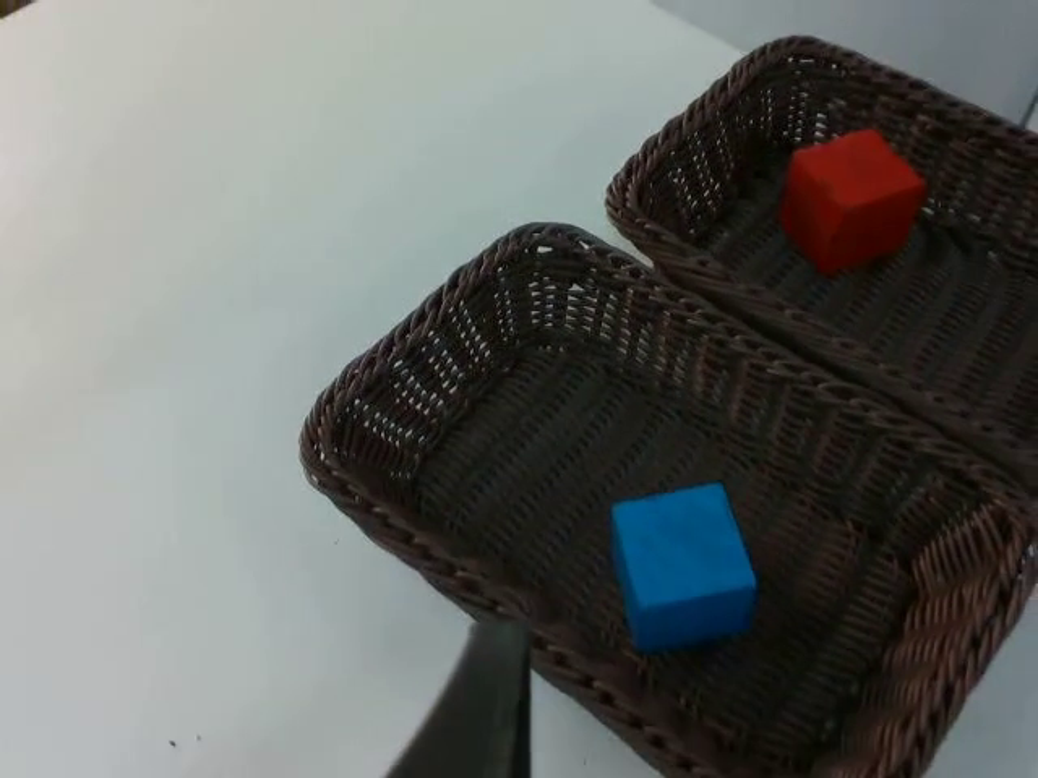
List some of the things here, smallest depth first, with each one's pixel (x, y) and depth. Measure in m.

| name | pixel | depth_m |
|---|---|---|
| blue cube | [686, 576] | 0.405 |
| brown wicker basket | [487, 441] | 0.503 |
| red cube | [850, 200] | 0.508 |
| brown wicker basket | [946, 328] | 0.530 |

